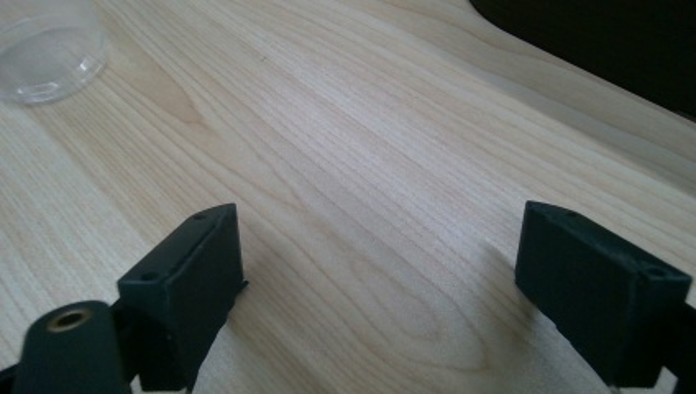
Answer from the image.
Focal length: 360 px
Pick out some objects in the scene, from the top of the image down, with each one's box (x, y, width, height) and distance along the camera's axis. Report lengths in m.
clear plastic cup: [0, 0, 105, 103], 0.147 m
black object: [471, 0, 225, 118], 0.122 m
black object: [515, 202, 181, 190], 0.068 m

